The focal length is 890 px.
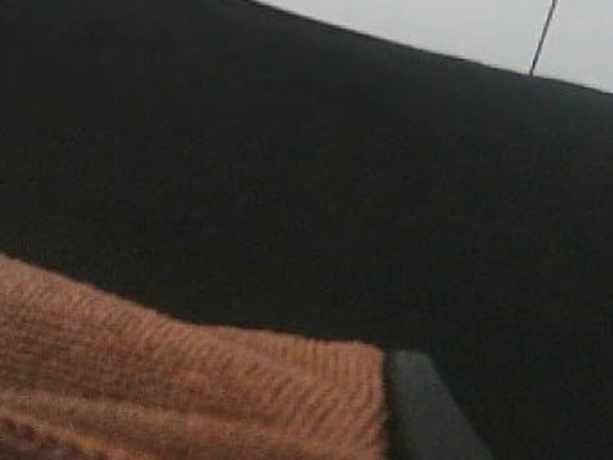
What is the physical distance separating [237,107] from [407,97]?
156 mm

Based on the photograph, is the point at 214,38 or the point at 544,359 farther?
the point at 214,38

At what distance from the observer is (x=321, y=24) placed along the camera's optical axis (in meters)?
0.89

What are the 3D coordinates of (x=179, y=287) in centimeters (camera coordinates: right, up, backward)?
(-9.2, -4.2, -65.7)

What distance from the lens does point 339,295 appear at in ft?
2.16

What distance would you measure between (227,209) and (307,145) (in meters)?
0.10

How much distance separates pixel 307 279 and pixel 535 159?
0.24m

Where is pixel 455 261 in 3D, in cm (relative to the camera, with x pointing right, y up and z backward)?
(11.5, -2.4, -68.4)

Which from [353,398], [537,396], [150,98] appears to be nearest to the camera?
[353,398]

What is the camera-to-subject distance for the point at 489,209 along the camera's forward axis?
0.72m

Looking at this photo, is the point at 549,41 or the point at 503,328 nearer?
the point at 503,328

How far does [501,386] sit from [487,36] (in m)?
0.41

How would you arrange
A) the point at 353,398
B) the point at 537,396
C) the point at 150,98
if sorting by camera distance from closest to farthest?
the point at 353,398, the point at 537,396, the point at 150,98

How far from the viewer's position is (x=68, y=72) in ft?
2.67

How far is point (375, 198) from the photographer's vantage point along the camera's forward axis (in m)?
0.73

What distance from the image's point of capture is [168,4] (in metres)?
0.90

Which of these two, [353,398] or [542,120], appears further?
[542,120]

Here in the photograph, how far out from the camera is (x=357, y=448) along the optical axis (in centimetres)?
9.2

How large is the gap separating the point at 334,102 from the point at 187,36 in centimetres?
16.5

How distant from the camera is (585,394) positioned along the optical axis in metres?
0.60

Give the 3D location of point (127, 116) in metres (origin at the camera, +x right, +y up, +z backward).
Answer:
(-0.153, 0.098, -0.779)

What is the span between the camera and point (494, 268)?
0.68 m

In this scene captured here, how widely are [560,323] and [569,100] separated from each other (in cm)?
26.9
